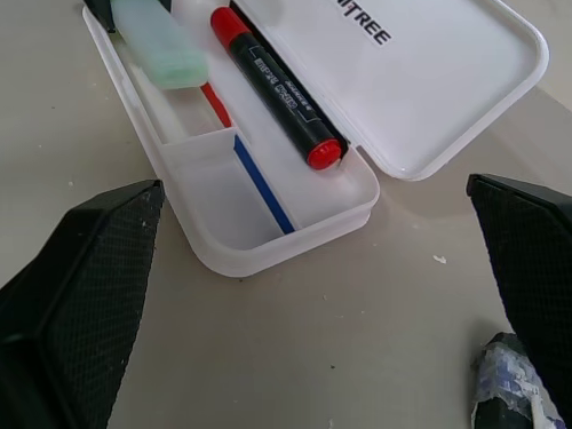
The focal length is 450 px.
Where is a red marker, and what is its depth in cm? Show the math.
Pixel: (281, 96)
Opposite edges: (261, 96), (288, 77)
Size in pixels = √((288 - 261)² + (96 - 77)²) = 33 px
Actual size ≈ 1.8 cm
Depth = focal length · actual size / size in pixels = 450 · 1.8 / 33 = 24.5 cm
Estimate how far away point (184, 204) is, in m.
0.188
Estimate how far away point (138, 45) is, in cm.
22.0
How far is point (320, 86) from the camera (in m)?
0.257
